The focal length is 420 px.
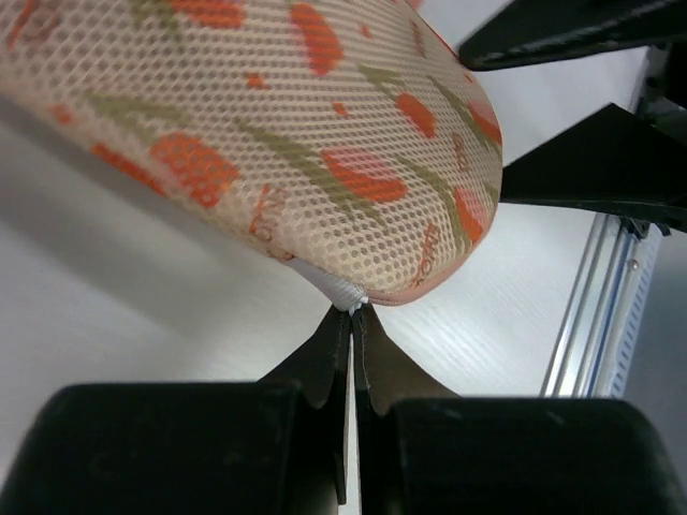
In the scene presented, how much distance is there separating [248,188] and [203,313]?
0.08 m

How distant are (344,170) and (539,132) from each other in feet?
0.85

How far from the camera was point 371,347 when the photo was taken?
9.9 cm

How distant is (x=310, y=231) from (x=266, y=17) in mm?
64

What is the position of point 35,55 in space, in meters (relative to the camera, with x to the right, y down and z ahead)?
(-0.073, -0.047, 0.096)

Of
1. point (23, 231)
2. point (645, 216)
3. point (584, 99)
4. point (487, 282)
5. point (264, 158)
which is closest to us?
point (264, 158)

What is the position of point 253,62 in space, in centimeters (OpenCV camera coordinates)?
(-2.7, -5.5, 11.8)

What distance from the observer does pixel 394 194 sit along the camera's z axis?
0.14 m

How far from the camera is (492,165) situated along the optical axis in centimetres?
19.0

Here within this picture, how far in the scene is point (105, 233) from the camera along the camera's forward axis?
6.04 inches

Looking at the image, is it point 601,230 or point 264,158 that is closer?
point 264,158

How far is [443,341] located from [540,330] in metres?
0.11

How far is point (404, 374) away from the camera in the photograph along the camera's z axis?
0.273ft

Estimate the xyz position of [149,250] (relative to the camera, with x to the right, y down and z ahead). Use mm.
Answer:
(-77, -3, 162)

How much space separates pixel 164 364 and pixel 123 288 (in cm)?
3.4

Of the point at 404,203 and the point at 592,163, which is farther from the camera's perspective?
the point at 592,163

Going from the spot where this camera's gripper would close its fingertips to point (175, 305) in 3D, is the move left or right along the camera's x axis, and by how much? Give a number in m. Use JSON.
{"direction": "left", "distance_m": 0.071}

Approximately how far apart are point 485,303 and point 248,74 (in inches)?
8.88

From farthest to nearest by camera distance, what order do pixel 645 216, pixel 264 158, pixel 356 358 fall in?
pixel 645 216
pixel 264 158
pixel 356 358

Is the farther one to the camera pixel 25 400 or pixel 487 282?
pixel 487 282

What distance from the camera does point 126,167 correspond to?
107mm

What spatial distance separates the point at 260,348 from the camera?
19.0 centimetres

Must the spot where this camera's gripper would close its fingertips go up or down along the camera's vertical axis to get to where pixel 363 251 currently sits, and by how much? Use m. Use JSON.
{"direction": "up", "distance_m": 0.021}

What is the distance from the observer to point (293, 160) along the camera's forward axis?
0.398 ft

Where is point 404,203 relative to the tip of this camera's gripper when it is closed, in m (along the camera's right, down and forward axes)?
(0.018, -0.038, -0.007)

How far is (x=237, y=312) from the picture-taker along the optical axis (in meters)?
0.18

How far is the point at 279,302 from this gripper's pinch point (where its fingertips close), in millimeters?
57
